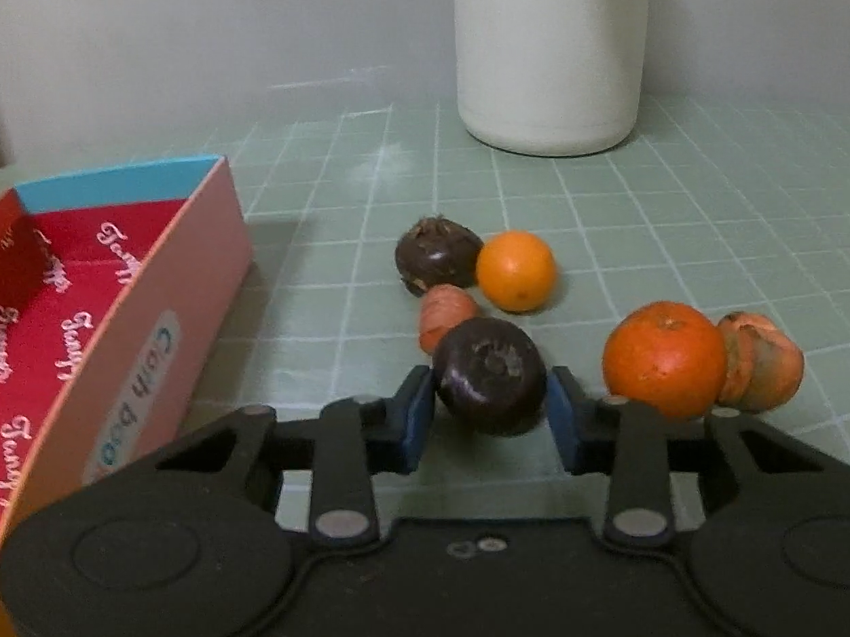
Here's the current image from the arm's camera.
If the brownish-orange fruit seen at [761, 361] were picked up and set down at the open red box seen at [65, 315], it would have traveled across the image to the left.
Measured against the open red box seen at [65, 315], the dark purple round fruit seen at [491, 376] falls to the right in the image.
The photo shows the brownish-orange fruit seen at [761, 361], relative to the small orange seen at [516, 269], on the right.
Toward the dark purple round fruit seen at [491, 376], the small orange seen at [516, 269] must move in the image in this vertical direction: down.
